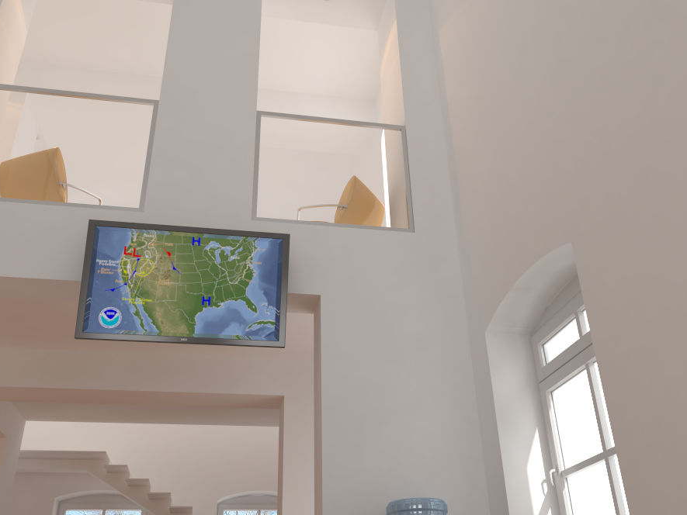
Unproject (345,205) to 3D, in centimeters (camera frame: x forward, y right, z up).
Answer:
(555, 1, 42)

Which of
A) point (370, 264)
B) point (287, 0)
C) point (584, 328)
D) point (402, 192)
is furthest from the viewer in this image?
point (287, 0)

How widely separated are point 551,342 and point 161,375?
403 centimetres

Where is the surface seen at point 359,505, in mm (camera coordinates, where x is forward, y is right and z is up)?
(4434, 105, -1589)

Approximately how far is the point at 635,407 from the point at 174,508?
7.52 meters

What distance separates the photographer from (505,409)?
181 inches

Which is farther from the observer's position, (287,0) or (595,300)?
(287,0)

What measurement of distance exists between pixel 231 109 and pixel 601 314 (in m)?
3.59

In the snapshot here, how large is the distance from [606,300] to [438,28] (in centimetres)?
392

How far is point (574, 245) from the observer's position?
12.1 ft

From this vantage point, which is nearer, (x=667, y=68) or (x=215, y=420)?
(x=667, y=68)

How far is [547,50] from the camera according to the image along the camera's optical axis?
4157mm

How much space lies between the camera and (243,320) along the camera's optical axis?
4.78 m

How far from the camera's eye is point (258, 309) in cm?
482

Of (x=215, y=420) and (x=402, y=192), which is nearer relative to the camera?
(x=402, y=192)

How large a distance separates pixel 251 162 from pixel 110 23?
3.59 m

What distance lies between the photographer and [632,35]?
10.7 ft

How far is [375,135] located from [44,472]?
294 inches

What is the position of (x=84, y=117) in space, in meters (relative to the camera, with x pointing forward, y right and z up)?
(5.49, -2.07, 1.12)

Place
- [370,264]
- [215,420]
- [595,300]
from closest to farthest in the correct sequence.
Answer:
[595,300]
[370,264]
[215,420]

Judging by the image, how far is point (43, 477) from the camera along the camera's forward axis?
10042 mm

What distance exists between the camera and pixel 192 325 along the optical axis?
15.5 feet

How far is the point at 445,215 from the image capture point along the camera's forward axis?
566 centimetres
